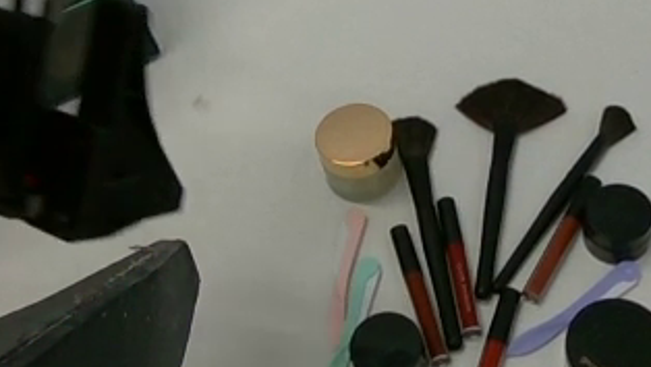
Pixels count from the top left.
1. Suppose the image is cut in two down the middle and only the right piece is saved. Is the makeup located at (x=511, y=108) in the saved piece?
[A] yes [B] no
[A] yes
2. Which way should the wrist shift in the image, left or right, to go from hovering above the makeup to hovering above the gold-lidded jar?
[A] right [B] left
[B] left
